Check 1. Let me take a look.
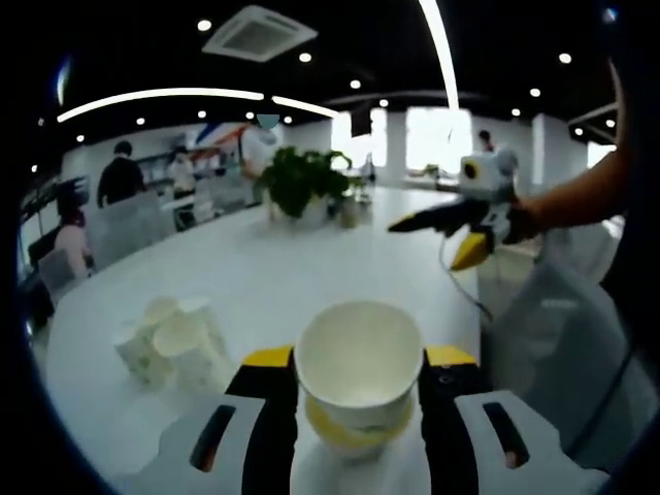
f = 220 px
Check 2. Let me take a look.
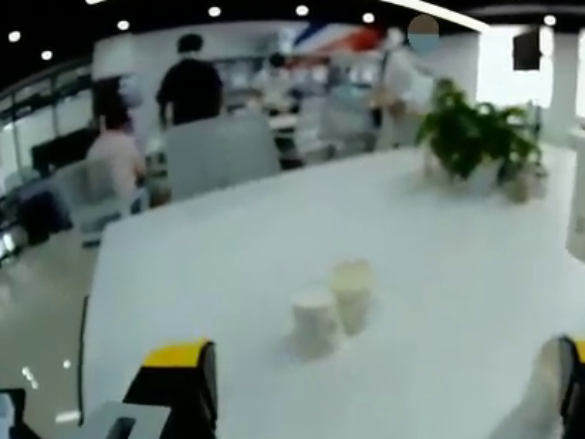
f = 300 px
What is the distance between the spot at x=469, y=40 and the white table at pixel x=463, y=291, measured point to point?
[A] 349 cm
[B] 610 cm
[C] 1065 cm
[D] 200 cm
[B]
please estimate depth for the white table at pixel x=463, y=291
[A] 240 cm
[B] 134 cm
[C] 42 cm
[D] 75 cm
[C]
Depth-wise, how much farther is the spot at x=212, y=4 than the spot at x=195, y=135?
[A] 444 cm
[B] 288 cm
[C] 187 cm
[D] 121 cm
[B]
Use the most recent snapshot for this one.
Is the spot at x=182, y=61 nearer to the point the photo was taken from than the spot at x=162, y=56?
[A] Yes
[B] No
[A]
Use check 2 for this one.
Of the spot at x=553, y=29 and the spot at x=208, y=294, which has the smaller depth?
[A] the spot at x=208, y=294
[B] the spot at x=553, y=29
[A]
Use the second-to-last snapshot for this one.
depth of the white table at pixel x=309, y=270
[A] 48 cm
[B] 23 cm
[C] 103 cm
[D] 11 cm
[A]
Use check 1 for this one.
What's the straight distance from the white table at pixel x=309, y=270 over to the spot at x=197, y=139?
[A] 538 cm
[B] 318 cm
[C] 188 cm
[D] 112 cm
[A]
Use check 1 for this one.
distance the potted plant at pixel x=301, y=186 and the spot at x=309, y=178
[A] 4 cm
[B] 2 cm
[A]
